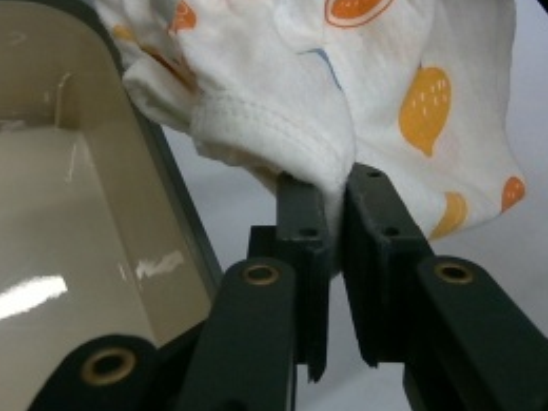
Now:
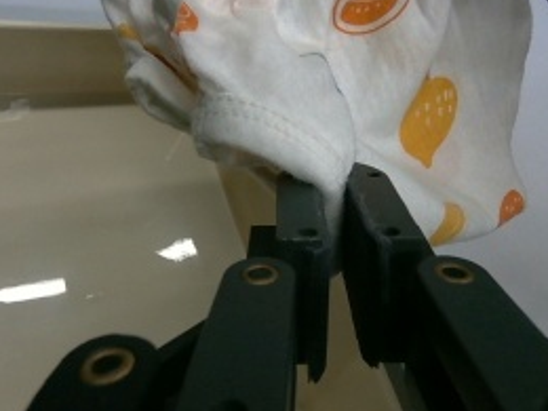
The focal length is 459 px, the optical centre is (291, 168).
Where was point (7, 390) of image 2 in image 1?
out of view
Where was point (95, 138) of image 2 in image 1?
out of view
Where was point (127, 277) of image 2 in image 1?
out of view
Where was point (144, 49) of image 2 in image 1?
moved
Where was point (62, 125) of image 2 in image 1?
out of view
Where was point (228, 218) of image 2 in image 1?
[121, 256]
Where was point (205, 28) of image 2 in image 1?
moved
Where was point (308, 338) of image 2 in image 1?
on the gripper
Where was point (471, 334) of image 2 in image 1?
on the gripper
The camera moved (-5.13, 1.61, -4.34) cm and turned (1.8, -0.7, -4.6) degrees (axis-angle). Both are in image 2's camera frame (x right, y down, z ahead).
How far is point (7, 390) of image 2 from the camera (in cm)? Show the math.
Same point in image 1: out of view, so can't triangulate
Depth by eye ≈ 19.6 cm
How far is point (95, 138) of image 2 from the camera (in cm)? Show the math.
Same point in image 1: out of view, so can't triangulate
Depth by eye ≈ 27.0 cm
